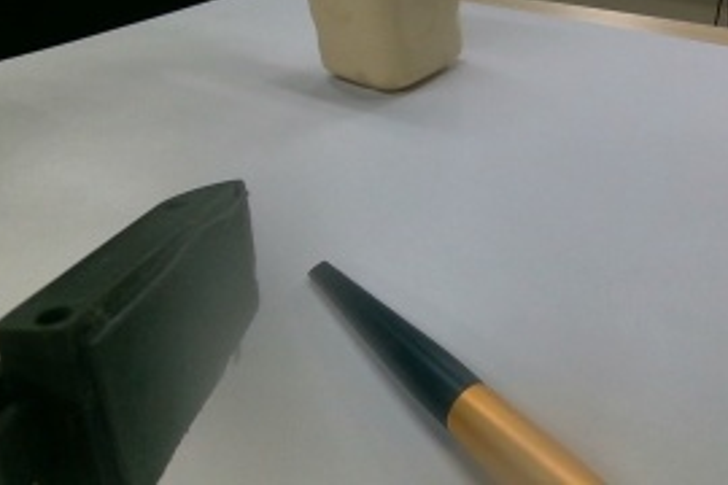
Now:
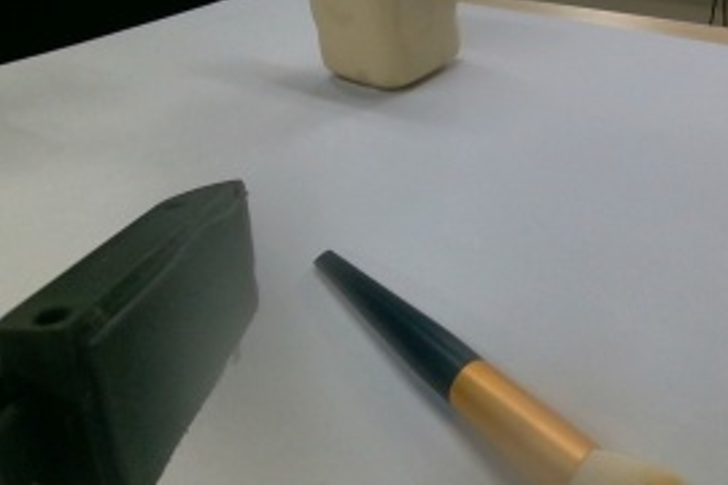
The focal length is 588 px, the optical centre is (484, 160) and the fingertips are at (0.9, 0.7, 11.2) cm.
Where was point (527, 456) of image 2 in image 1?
out of view
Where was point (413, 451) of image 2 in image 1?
[407, 478]
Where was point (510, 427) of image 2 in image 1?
[511, 457]
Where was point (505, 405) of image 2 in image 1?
[505, 434]
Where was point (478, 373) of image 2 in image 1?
[477, 397]
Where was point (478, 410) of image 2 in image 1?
[477, 438]
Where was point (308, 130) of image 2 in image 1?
[306, 132]
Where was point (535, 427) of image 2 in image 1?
[536, 458]
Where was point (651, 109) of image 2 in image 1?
[656, 114]
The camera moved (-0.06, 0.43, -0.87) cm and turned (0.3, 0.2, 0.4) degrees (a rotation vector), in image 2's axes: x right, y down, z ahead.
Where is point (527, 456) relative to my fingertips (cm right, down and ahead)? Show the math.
Same point in image 1: out of view, so can't triangulate
Estimated depth: about 15.3 cm
Right of the camera = (x - centre x) * depth / focal length = (527 - 484) * 15.3 / 588 = 1.1 cm
Down from the camera = (y - centre y) * depth / focal length = (456 - 160) * 15.3 / 588 = 7.7 cm
From the fingertips = (right, down, depth) - fingertips = (1.1, 7.7, 15.3) - (0.9, 0.7, 11.2) = (0.2, 7.0, 4.1) cm
Would closing now pinch that exact spot? no
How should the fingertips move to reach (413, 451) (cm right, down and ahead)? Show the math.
Same point in image 1: (407, 478)
Lens distortion: small
Without the rotation = (407, 478) rotated by (-0.3, -0.2, -0.4) degrees = (407, 483)
Parallax in y = 483 - 451 = 32 px
Pixels from centre = 483 - 160 = 323 px
Depth = (focal length * move down - pixels from centre * move ahead) / parallax = (588 * 0.43 - 323 * (-0.87)) / 32 = (252.84 - (-281.01)) / 32 = 533.85 / 32 = 16.7 cm
Right of the camera = (x - centre x) * depth / focal length = (413 - 484) * 16.7 / 588 = -2.0 cm
Down from the camera = (y - centre y) * depth / focal length = (451 - 160) * 16.7 / 588 = 8.3 cm
From the fingertips = (right, down, depth) - fingertips = (-2.0, 8.3, 16.7) - (0.9, 0.7, 11.2) = (-2.9, 7.6, 5.5) cm
Would closing now pinch that exact spot? no
